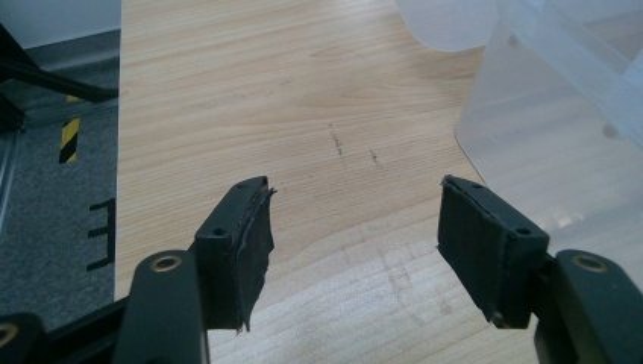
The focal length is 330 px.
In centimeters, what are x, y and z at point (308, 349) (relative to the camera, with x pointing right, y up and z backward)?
(-0.7, -8.3, -16.2)

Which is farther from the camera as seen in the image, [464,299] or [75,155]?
[75,155]

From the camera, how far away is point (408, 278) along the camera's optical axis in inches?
7.03

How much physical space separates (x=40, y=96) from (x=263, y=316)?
1.408 m

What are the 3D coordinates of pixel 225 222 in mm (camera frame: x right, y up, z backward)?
(-22, -9, -76)

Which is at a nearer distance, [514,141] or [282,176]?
[514,141]

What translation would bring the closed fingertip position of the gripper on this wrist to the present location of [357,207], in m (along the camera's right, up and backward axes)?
(0.012, -0.008, -0.090)

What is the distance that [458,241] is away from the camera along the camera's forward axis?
93 mm

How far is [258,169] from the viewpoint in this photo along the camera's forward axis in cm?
22.3

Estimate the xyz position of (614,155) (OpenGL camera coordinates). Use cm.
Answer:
(11.2, 1.0, -12.5)

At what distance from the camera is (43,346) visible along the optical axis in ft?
0.177

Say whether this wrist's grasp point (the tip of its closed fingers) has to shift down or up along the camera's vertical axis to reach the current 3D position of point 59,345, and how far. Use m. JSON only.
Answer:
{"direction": "down", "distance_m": 0.021}

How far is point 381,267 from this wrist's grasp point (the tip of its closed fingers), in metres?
0.084

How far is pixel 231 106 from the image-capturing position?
0.838 feet

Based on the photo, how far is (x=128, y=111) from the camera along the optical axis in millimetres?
258

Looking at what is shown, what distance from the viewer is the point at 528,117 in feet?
0.529

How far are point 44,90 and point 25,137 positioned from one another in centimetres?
21.0

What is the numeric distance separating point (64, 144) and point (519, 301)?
128.4cm

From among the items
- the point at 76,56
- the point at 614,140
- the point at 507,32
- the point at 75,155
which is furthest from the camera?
the point at 76,56

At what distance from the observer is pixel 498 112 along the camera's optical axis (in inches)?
7.16

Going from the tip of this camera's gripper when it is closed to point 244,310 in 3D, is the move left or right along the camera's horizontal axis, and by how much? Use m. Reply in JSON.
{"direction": "left", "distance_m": 0.028}

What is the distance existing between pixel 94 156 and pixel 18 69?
0.322 metres

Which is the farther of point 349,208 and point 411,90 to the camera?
point 411,90

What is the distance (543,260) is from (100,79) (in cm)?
146.6

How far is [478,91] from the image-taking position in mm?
193

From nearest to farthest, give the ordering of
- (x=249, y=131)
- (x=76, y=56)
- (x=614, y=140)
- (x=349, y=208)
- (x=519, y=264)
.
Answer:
(x=519, y=264)
(x=614, y=140)
(x=349, y=208)
(x=249, y=131)
(x=76, y=56)

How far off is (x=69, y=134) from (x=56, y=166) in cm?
12.4
